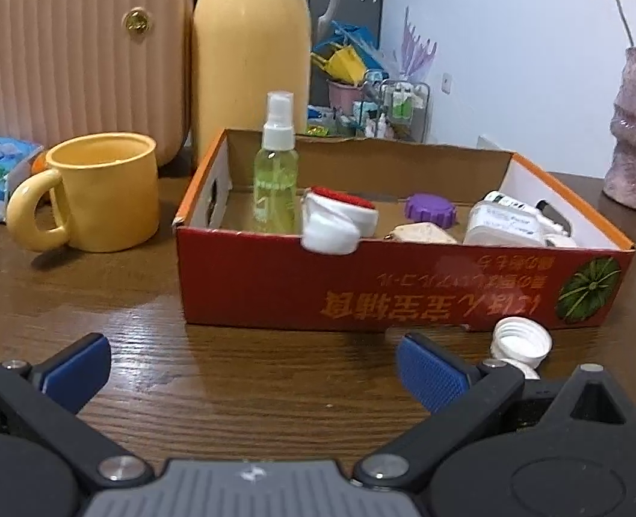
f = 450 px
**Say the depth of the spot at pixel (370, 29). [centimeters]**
273.4 centimeters.

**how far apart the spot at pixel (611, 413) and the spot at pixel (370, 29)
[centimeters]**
I'd say 309.2 centimeters.

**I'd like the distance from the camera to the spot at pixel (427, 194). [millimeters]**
That's 457 millimeters.

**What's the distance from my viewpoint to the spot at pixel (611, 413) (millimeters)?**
78 millimeters from the camera.

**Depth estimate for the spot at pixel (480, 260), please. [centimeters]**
I'd estimate 26.1 centimeters.

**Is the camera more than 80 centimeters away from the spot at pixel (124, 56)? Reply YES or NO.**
NO

